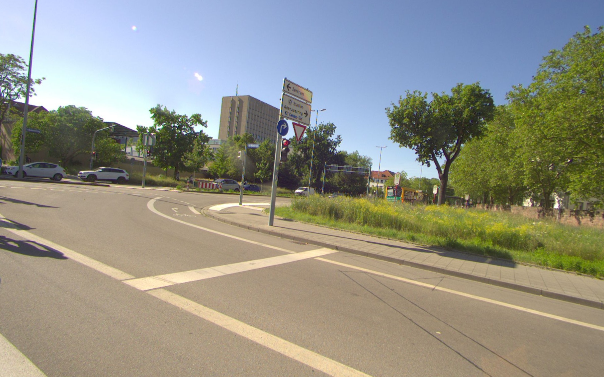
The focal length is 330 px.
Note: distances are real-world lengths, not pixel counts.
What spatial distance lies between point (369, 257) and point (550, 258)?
5592 millimetres

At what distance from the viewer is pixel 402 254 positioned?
370 inches

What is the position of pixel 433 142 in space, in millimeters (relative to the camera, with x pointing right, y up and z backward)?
(9959, 3323, -24626)

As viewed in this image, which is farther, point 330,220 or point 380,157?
point 380,157

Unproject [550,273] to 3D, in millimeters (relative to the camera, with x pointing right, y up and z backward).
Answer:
(6795, -2245, -8786)

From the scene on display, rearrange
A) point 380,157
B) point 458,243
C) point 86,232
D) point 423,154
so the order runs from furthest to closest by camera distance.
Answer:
point 380,157 > point 423,154 > point 458,243 > point 86,232

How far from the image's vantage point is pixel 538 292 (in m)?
6.98

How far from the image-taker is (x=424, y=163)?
976 inches

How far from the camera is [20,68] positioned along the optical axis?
52168 mm

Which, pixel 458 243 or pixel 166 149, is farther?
pixel 166 149

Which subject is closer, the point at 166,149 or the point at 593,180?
the point at 593,180

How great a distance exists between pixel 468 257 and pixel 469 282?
285cm

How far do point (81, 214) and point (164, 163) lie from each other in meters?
43.7

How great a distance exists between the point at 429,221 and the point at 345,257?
6.45 metres

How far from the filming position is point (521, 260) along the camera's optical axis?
9732 mm

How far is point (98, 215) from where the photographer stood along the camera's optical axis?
10.4 m

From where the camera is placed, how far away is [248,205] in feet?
65.0

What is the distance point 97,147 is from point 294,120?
43.0 meters

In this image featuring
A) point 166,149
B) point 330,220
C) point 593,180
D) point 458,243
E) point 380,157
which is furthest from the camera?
point 380,157

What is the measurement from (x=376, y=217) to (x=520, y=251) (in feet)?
17.3

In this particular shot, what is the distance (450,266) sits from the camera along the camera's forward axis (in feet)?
27.7

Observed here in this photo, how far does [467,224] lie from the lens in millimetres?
12083

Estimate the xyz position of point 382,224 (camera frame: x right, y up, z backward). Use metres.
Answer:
(3.37, -1.48, -13.71)
